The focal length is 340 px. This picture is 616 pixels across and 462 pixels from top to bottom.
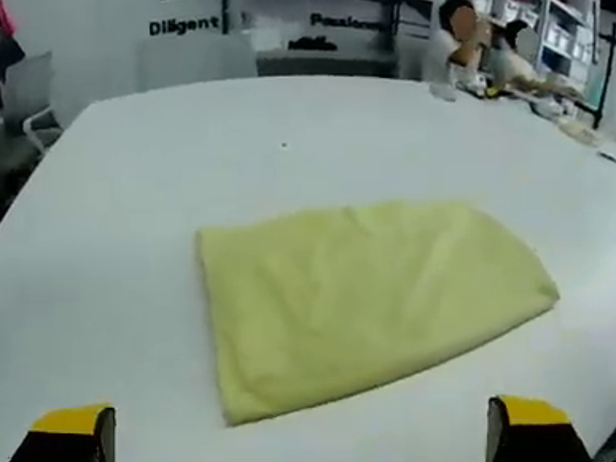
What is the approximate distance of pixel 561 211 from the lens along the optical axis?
481mm

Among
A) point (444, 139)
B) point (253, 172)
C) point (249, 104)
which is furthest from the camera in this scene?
point (249, 104)

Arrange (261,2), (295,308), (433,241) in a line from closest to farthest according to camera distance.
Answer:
(295,308)
(433,241)
(261,2)

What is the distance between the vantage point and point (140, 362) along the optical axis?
22.7 centimetres

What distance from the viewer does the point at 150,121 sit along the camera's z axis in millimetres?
675

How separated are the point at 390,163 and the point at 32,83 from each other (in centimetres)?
208.9

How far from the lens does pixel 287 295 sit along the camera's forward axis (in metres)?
0.294

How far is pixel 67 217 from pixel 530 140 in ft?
3.578

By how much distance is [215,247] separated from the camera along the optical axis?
0.340 meters

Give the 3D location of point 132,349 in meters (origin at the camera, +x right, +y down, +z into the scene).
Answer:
(-0.142, 0.095, 0.236)

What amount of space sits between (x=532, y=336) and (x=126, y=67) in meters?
2.744

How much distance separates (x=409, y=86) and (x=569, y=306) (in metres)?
1.008

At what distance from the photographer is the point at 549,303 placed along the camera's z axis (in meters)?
0.301

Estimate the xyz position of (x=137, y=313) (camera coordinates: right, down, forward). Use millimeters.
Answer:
(-151, 71, 266)

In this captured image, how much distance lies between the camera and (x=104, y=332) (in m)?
0.244

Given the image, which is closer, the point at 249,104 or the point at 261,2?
the point at 249,104

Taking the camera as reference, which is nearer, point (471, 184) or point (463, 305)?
point (463, 305)

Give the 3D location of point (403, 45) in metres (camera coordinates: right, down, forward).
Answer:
(0.779, -1.485, 2.336)

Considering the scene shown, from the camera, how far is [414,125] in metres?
0.723

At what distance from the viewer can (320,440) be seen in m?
0.193

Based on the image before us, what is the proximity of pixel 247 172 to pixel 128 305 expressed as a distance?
26.7 centimetres

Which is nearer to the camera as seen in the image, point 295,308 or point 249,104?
point 295,308

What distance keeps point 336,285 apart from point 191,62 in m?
1.089
